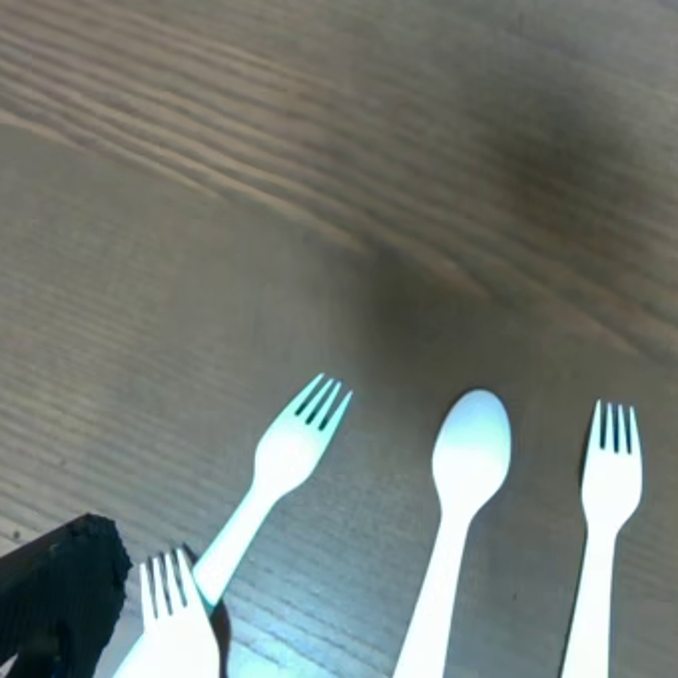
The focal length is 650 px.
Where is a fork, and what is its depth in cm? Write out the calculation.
Pixel: (298, 435)
Edges: (200, 585), (336, 381)
Apparent size = √((336 − 200)² + (585 − 381)²) = 245 px
Real size ≈ 10.3 cm
Distance = focal length × real size / apparent size = 650 × 10.3 / 245 = 27.3 cm
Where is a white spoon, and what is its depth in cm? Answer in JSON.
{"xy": [475, 439], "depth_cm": 28.4}
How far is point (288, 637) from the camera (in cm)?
27.1
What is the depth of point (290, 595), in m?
0.274
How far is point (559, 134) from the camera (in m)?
0.331
